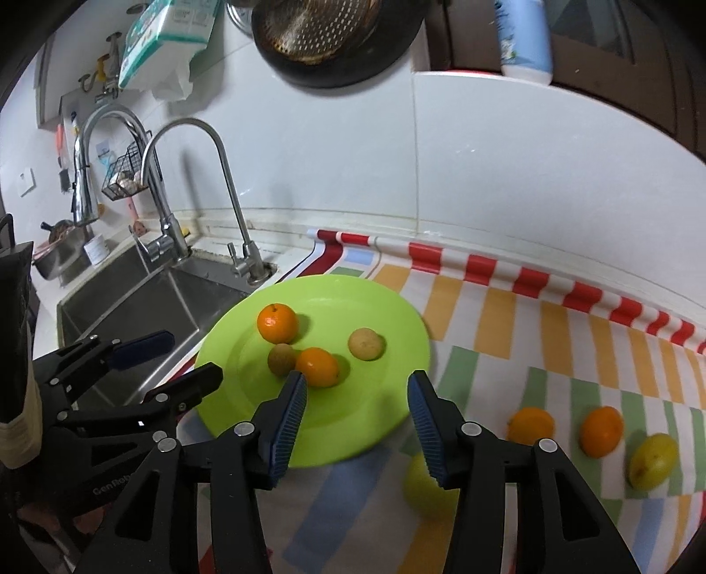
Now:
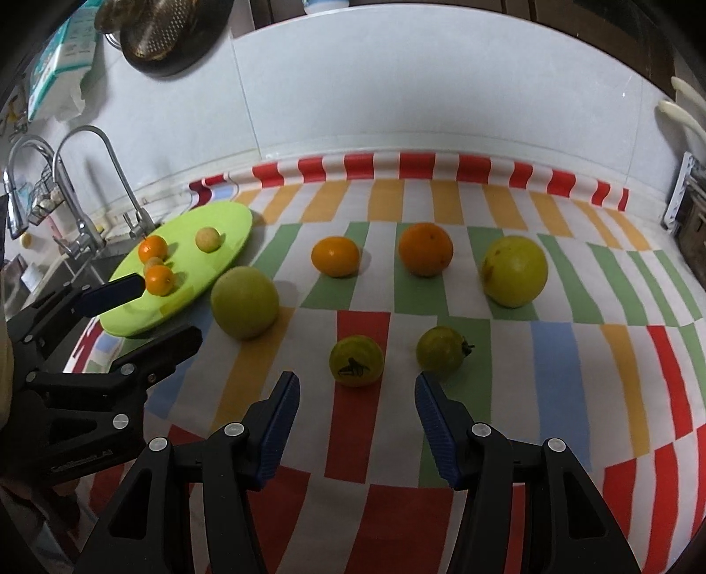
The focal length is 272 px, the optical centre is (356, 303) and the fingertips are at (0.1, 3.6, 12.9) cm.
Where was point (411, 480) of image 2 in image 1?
out of view
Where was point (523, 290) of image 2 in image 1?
[657, 481]
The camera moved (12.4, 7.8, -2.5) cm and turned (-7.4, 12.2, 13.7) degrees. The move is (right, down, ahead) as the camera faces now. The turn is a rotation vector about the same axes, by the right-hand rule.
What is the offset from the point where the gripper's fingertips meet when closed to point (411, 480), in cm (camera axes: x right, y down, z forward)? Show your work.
Same point in image 1: out of view, so can't triangulate
Depth by eye ≈ 11.4 cm
Right of the camera ≈ 2.7 cm
Down from the camera ≈ 8.8 cm
From the fingertips = (right, down, depth) - fingertips = (2.7, 8.8, 11.4) - (0.1, 3.6, 12.9) = (2.6, 5.2, -1.5) cm
If I closed now, would that point be between the fingertips? no
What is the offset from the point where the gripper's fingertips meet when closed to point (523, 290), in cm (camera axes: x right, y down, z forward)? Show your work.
Same point in image 1: (657, 481)
Lens distortion: too large to triangulate
Depth by eye ≈ 15.1 cm
Right of the camera ≈ 10.7 cm
Down from the camera ≈ -0.8 cm
From the fingertips = (right, down, depth) - fingertips = (10.7, -0.8, 15.1) - (0.1, 3.6, 12.9) = (10.6, -4.4, 2.2) cm
If I closed now, would that point be between the fingertips? no
